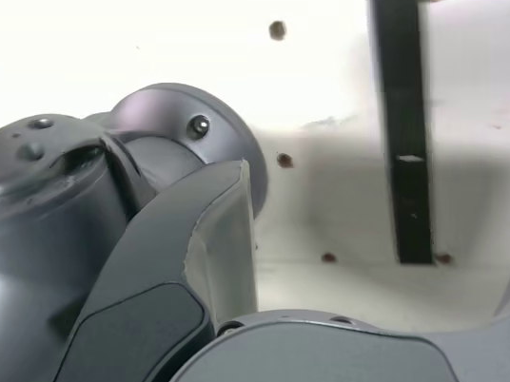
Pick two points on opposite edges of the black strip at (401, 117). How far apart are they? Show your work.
Physical size ≈ 1.7 cm
Edge pixels: (385, 119), (424, 116)
Size in the image = √((424 - 385)² + (119 - 116)²) = 39 px
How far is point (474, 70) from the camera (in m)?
0.152
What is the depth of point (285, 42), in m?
0.171
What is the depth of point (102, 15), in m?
0.195
